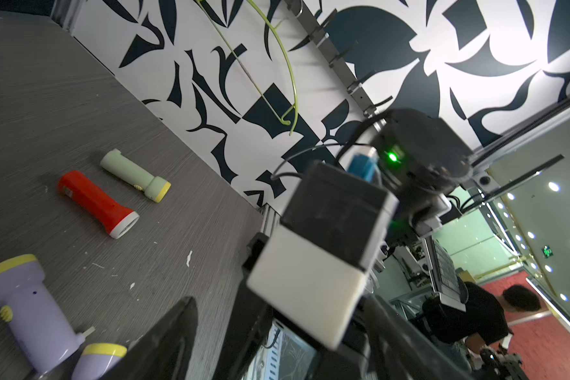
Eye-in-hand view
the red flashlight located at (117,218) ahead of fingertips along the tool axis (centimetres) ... 22.7
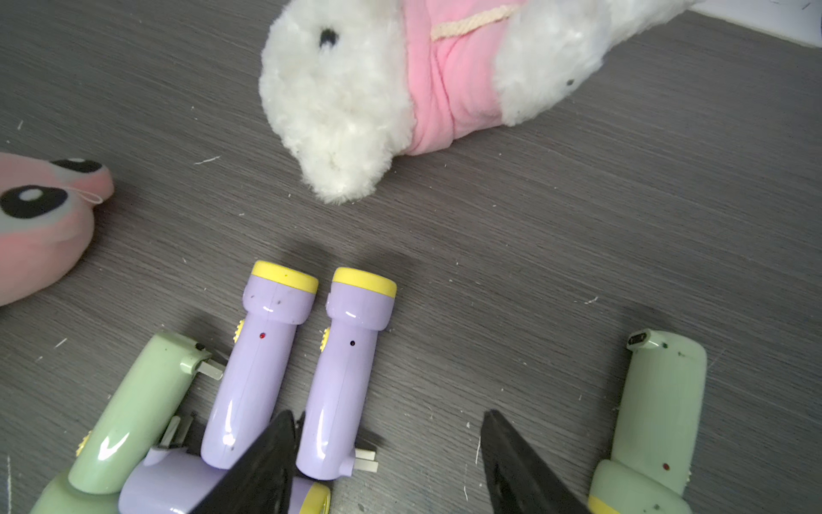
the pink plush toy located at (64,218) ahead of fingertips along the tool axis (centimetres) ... 11.3
